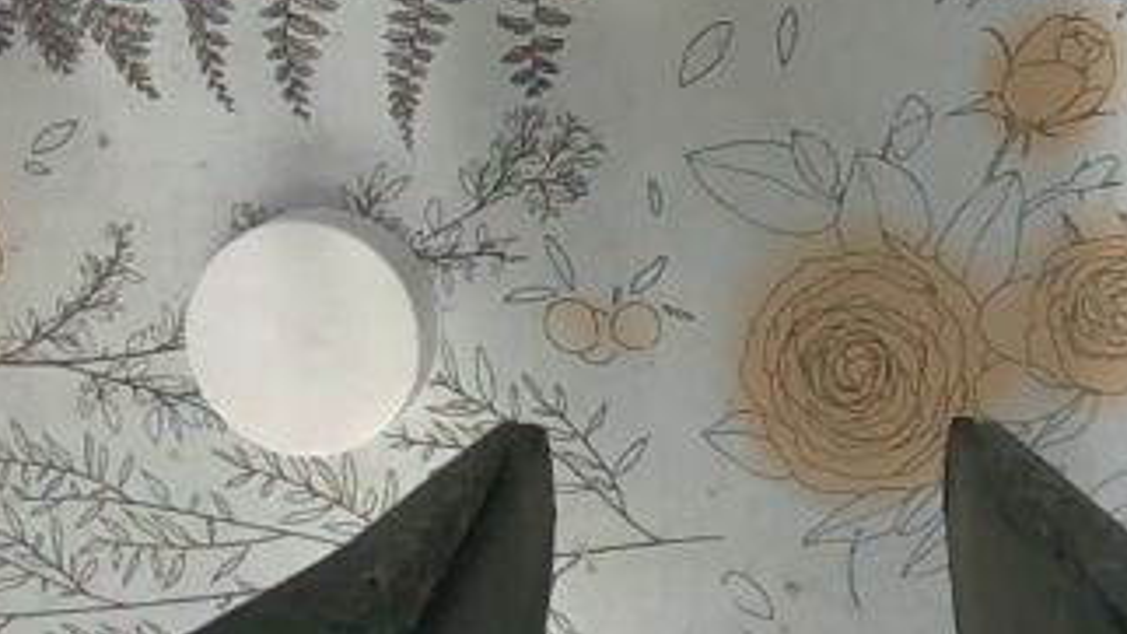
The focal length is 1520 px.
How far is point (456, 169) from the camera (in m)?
0.25
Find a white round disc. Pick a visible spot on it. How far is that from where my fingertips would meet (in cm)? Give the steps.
Where the fingertips would meet: at (744, 459), depth ≈ 14.9 cm
White round disc: at (309, 327), depth ≈ 24.3 cm
Forward = object depth - fingertip depth = 24.3 - 14.9 = 9.4 cm
Right of the fingertips ≈ -7.0 cm
Down from the fingertips ≈ -1.0 cm
Distance = sqrt(forward^2 + right^2 + down^2) = sqrt(9.4^2 + (-7.0)^2 + (-1.0)^2) = 11.8 cm
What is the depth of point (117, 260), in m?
0.25
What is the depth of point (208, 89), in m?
0.25
